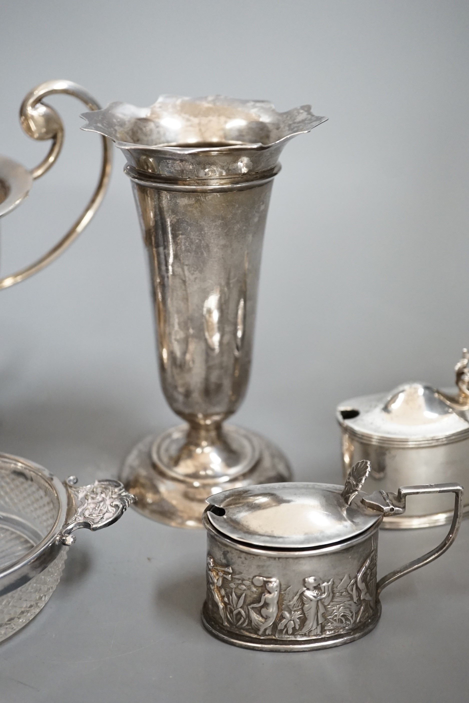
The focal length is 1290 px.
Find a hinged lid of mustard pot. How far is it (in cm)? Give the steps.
Location: (295, 513)
Endpoints: (209, 519), (378, 507)
Size in pixels = √((378 - 209)² + (519 - 507)²) = 169 px
Physical size ≈ 5.4 cm
Depth = focal length · physical size / size in pixels = 1290 · 5.4 / 169 = 41.2 cm
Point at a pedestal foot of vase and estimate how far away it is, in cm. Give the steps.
Location: (187, 489)
Endpoints: (127, 489), (285, 459)
Size in pixels = √((285 - 127)² + (489 - 459)²) = 161 px
Physical size ≈ 6.3 cm
Depth = focal length · physical size / size in pixels = 1290 · 6.3 / 161 = 50.5 cm
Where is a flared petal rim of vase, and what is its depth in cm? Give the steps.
Location: (199, 124)
Endpoints: (83, 126), (325, 118)
Size in pixels = √((325 - 83)² + (126 - 118)²) = 242 px
Physical size ≈ 9.1 cm
Depth = focal length · physical size / size in pixels = 1290 · 9.1 / 242 = 48.5 cm
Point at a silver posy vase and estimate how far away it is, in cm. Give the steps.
Location: (202, 285)
Endpoints: (198, 524), (205, 99)
Size in pixels = √((205 - 198)² + (524 - 99)²) = 425 px
Physical size ≈ 15.7 cm
Depth = focal length · physical size / size in pixels = 1290 · 15.7 / 425 = 47.7 cm
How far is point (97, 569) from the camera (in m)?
0.460
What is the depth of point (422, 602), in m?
0.438
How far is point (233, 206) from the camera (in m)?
0.452
